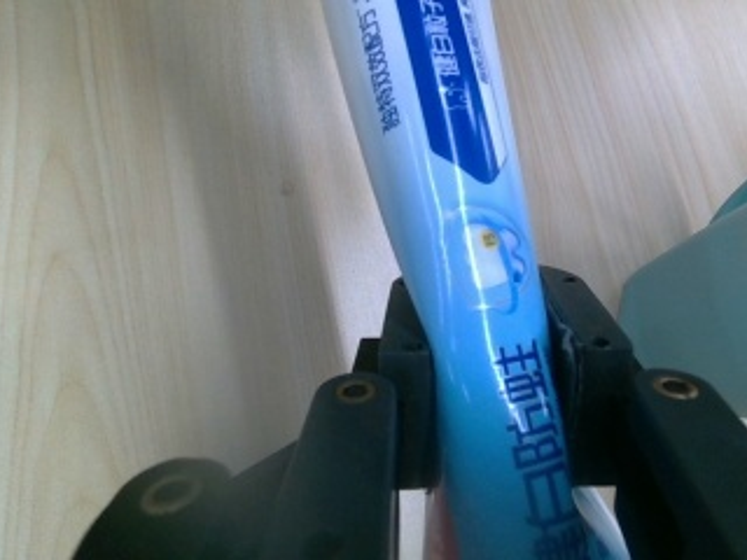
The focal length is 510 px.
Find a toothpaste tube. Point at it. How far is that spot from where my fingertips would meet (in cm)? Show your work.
Where the fingertips would meet: at (478, 309), depth ≈ 11.2 cm
Toothpaste tube: at (412, 45), depth ≈ 8.1 cm
Forward = object depth - fingertip depth = 8.1 - 11.2 = -3.1 cm
Right of the fingertips ≈ -1.3 cm
Down from the fingertips ≈ -4.4 cm
Straight-line distance = √(forward² + right² + down²) = √((-3.1)² + (-1.3)² + (-4.4)²) = 5.5 cm
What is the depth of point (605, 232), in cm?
24.8
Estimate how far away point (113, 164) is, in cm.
18.6
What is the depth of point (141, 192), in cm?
18.6
